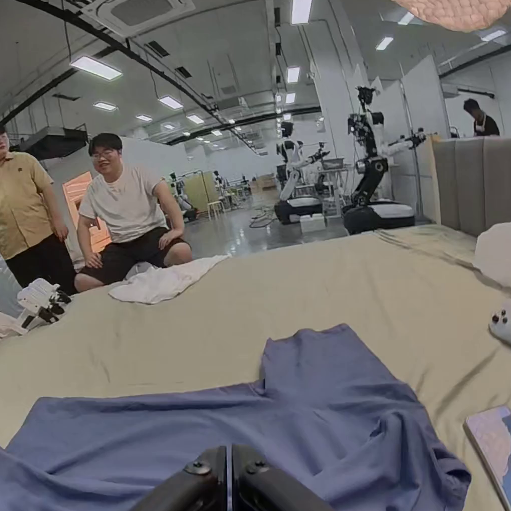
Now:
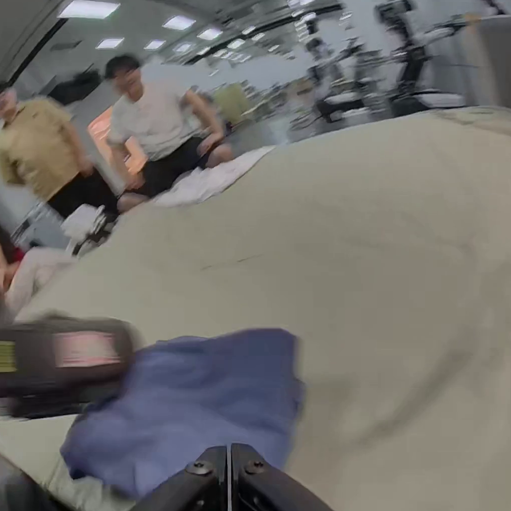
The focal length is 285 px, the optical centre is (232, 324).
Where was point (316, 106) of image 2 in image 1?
[276, 207]
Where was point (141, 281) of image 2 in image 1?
[86, 379]
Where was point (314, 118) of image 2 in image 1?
[272, 218]
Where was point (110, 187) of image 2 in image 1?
[72, 258]
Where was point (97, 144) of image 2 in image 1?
[69, 207]
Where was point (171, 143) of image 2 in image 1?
[135, 230]
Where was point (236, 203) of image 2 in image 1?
[182, 315]
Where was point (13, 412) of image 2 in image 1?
moved
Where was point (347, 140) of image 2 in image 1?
[294, 258]
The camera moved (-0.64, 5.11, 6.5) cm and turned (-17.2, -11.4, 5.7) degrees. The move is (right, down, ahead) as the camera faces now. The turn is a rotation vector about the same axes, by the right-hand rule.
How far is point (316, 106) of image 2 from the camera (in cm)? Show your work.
Match in image 1: (276, 207)
Lens distortion: too large to triangulate
Depth by eye: about 305.8 cm
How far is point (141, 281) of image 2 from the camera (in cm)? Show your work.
Match in image 1: (86, 379)
Lens distortion: too large to triangulate
Depth by eye: about 54.0 cm
